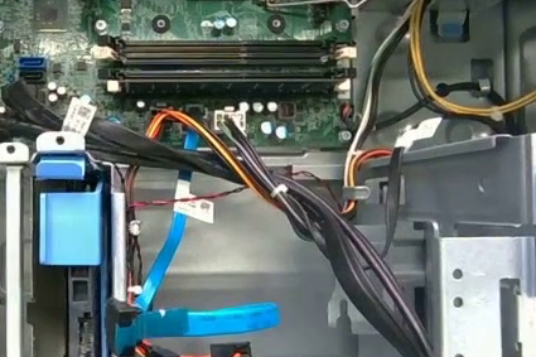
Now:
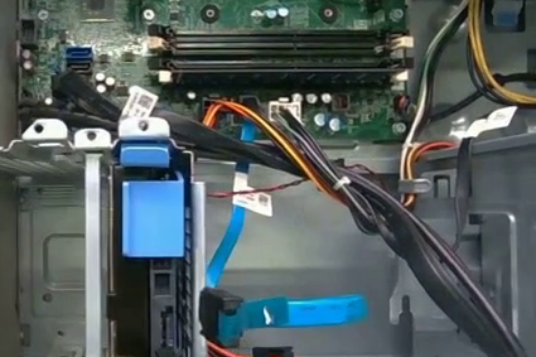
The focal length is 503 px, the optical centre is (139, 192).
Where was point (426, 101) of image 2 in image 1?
[371, 110]
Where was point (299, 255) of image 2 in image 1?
[249, 259]
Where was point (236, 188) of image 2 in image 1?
[178, 196]
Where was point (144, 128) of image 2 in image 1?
[60, 142]
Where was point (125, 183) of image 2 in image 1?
[42, 195]
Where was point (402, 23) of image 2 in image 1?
[349, 33]
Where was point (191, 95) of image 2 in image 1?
[140, 104]
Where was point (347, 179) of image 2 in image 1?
[284, 187]
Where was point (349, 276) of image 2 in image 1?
[299, 280]
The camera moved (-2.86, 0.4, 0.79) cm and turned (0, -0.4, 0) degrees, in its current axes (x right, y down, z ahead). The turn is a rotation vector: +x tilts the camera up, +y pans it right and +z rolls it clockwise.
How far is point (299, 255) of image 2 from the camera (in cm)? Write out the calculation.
In image 1: (249, 259)
Lens distortion: small
With the camera's turn undone = (249, 259) rotated by (0, 0.4, 0) degrees = (253, 259)
Parallax in x = 253 - 299 = -46 px
Pixels from centre = 253 - 139 = 114 px
Depth = (focal length × move right - pixels from centre × move ahead) / parallax = (503 × (-2.86) - 114 × 0.79) / (-46) = (-1438.58 - 90.06) / (-46) = -1528.64 / (-46) = 33.2 cm
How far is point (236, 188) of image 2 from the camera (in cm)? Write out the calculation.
In image 1: (178, 196)
Lens distortion: small
With the camera's turn undone = (178, 196) rotated by (0, 0.4, 0) degrees = (182, 196)
Parallax in x = 182 - 236 = -54 px
Pixels from centre = 182 - 139 = 43 px
Depth = (focal length × move right - pixels from centre × move ahead) / parallax = (503 × (-2.86) - 43 × 0.79) / (-54) = (-1438.58 - 33.97) / (-54) = -1472.55 / (-54) = 27.3 cm
